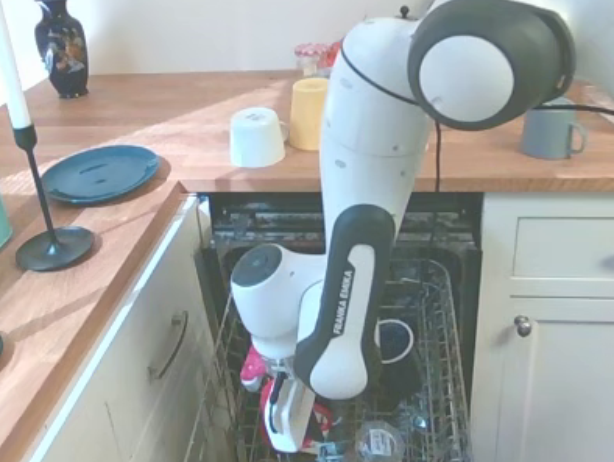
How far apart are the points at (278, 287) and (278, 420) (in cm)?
18.1
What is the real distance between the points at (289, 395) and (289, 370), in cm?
3.2
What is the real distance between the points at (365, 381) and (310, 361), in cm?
6.5
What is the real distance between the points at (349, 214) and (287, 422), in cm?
33.7
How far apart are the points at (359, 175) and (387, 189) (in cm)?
3.1
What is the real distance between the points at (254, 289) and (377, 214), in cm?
20.6
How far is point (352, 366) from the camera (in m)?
0.674
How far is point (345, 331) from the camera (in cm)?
66.4
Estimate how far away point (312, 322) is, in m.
0.706
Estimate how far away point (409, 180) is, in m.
0.634
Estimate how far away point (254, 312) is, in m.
0.750
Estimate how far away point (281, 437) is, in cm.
79.3
